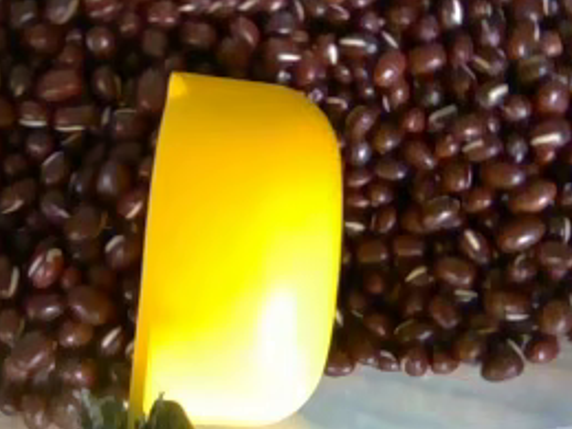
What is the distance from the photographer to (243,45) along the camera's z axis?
0.457 feet

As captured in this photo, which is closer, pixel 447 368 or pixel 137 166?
pixel 137 166

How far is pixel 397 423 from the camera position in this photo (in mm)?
197

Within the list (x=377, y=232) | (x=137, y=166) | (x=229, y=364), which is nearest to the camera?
(x=229, y=364)

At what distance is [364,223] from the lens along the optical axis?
5.96 inches

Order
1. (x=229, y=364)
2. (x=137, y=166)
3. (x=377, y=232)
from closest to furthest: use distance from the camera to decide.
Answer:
(x=229, y=364), (x=137, y=166), (x=377, y=232)

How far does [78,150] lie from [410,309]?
7.4 cm

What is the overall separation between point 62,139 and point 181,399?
0.055 meters

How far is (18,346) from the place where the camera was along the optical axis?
0.128 meters

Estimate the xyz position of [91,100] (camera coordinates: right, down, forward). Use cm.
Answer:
(-3.7, -2.2, 13.3)

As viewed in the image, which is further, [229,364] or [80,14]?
[80,14]

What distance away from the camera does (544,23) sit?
15.3 centimetres

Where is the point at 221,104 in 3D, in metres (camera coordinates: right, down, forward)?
(-0.011, -0.018, 0.119)

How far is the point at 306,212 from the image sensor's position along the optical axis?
117mm

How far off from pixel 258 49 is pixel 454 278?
6.0cm

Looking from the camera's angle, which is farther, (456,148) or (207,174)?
(456,148)

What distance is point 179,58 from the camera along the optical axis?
13.7cm

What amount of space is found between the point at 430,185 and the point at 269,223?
49mm

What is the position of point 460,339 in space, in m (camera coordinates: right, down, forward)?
(0.034, 0.025, 0.153)

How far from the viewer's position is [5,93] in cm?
13.0

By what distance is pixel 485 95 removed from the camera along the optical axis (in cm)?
14.9

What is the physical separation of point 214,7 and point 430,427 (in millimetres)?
124
